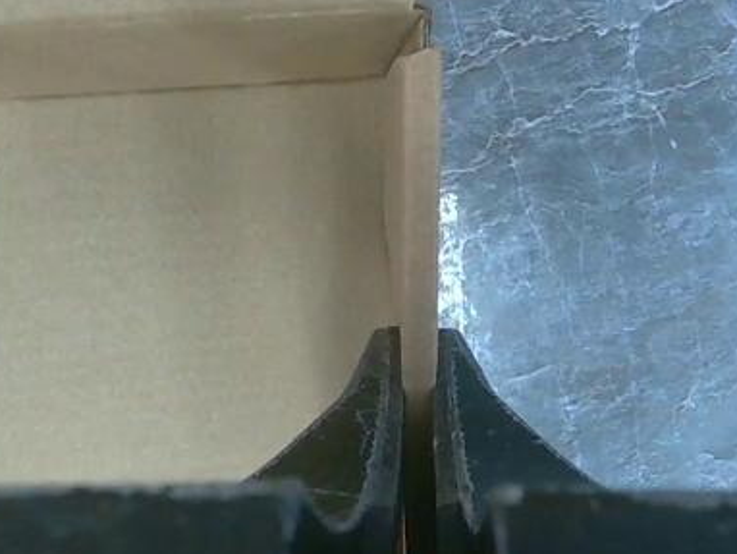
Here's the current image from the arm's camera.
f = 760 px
The along-axis distance from the fingertips to the corrugated brown paper box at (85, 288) works out to 0.012 m.
Horizontally, the corrugated brown paper box is offset from the gripper to the left.
